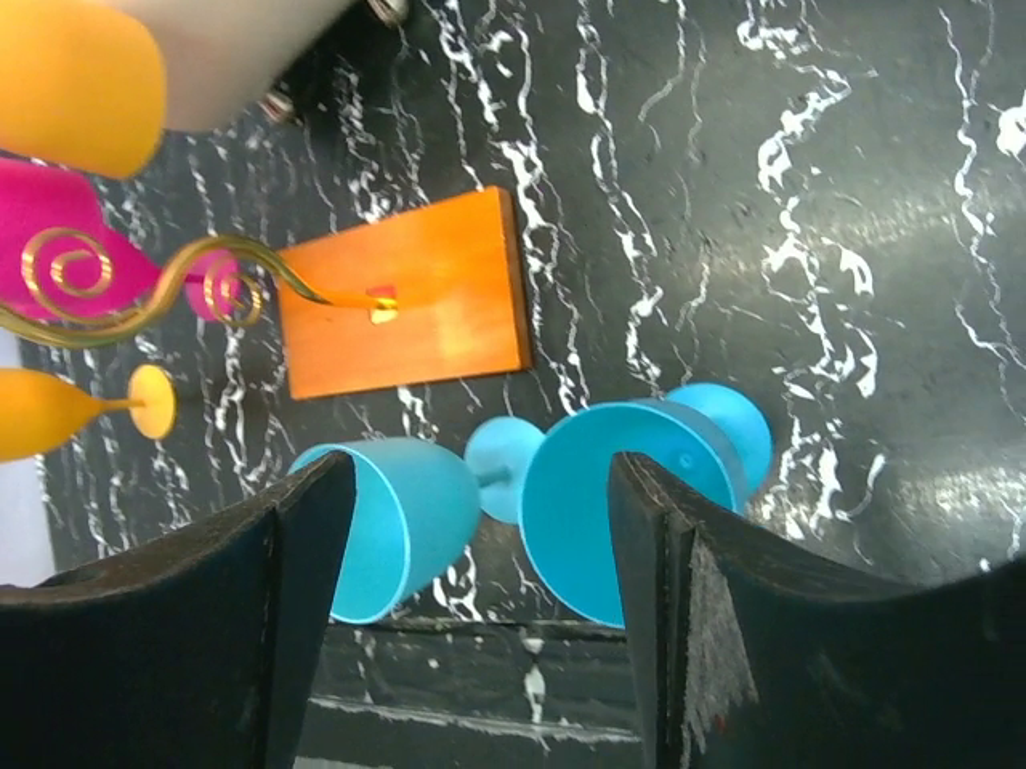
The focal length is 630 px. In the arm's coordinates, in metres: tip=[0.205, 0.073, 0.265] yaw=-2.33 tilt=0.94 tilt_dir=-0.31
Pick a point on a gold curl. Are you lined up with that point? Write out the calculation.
Gold curl: at (116, 327)
Where the gripper would land if lowered straight down: (628, 419)
Error right in the picture ≈ -0.220 m
Error up in the picture ≈ 0.035 m
Picture right, in the arm's axes = (cos(yaw), sin(yaw)) = (cos(-2.33), sin(-2.33)) = (-0.688, -0.725)
Picture up, in the arm's axes = (-sin(yaw), cos(yaw)) = (0.725, -0.688)
Move = error right × picture right + error up × picture up = -0.220 × (-0.688, -0.725) + 0.035 × (0.725, -0.688) = (0.177, 0.135) m
New position = tip + move = (0.205, 0.073) + (0.177, 0.135) = (0.382, 0.208) m
Distance to move = √(0.177² + 0.135²) = 0.223 m
Lined up (within 0.02 m)? 0.223 ≥ 0.02, so no
